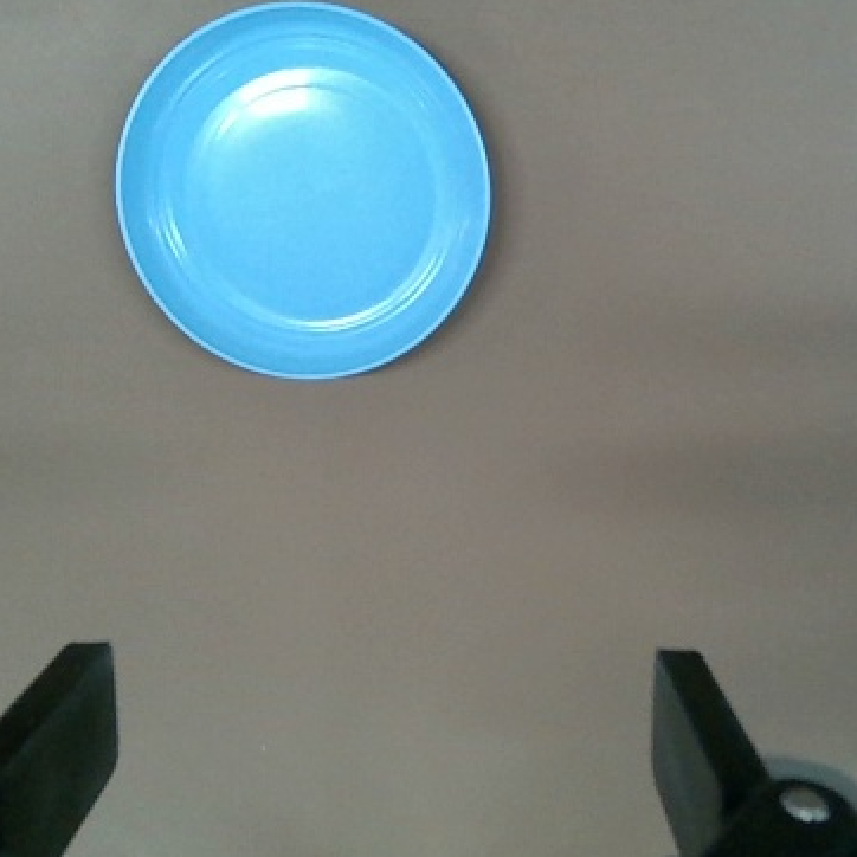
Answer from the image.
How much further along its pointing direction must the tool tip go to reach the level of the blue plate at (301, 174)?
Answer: 35.2 centimetres forward.
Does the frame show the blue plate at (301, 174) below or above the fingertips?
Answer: In the frame, the blue plate at (301, 174) is above the fingertips.
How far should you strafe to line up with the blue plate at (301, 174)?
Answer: It's 6.9 centimetres to the left.
